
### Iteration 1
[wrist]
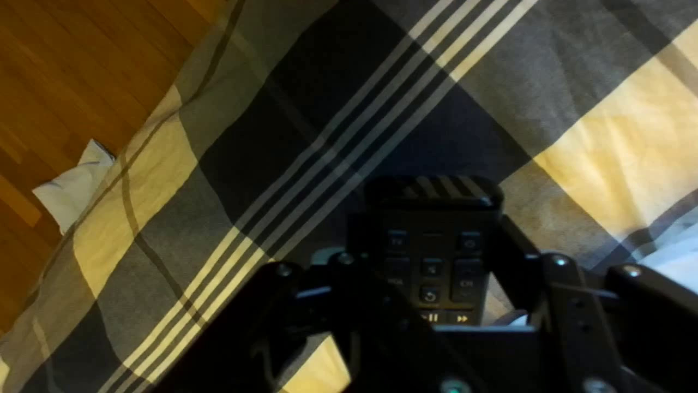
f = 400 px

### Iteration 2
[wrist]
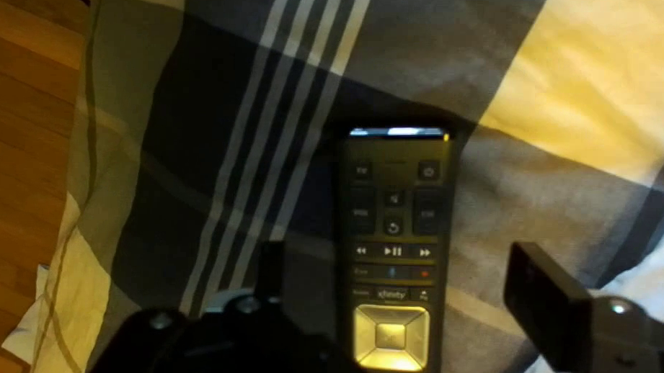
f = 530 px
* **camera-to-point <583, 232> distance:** 0.231 m.
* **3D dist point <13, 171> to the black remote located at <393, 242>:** 1.024 m.
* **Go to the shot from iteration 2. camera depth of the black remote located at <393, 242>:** 0.219 m.
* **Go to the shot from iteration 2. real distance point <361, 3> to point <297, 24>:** 0.027 m.
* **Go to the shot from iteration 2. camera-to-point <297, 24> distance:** 0.222 m.
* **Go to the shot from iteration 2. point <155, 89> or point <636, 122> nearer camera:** Point <636, 122>.
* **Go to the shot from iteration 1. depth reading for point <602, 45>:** 0.202 m.
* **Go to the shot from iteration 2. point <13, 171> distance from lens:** 1.007 m.
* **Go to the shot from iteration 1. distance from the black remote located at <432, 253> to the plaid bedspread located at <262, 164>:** 0.149 m.
